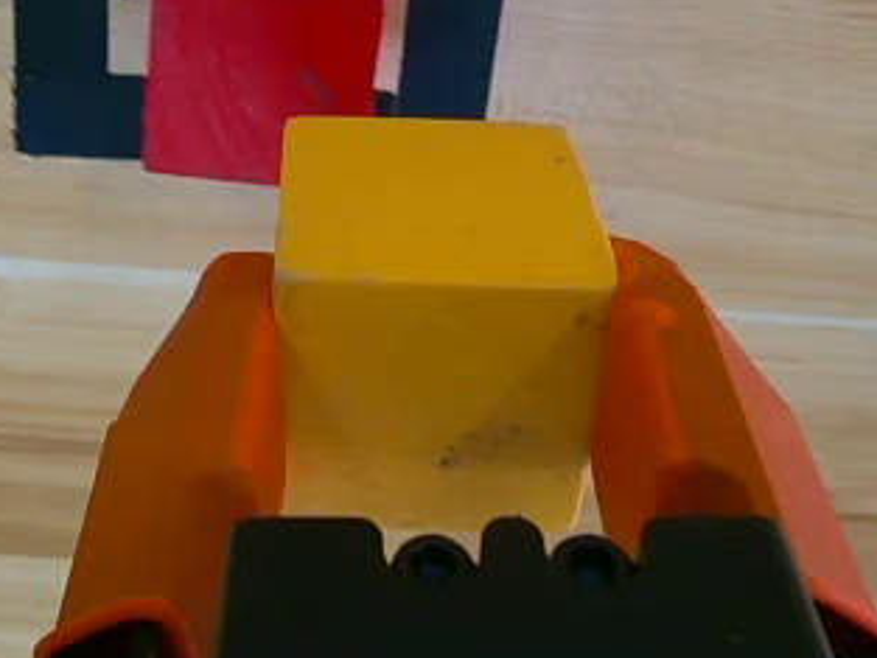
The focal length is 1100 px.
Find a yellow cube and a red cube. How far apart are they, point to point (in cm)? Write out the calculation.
Yellow cube: pixel (427, 284), depth ≈ 12.1 cm
Red cube: pixel (261, 49), depth ≈ 19.0 cm
Offset across the image ≈ 4.5 cm
Depth offset = 19.0 - 12.1 = 6.9 cm
Total distance = √(offset across the image² + depth offset²) = √(4.5² + 6.9²) = 8.2 cm
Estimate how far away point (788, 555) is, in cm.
8.0
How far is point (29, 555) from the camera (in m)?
0.293
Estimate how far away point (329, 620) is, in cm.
7.4
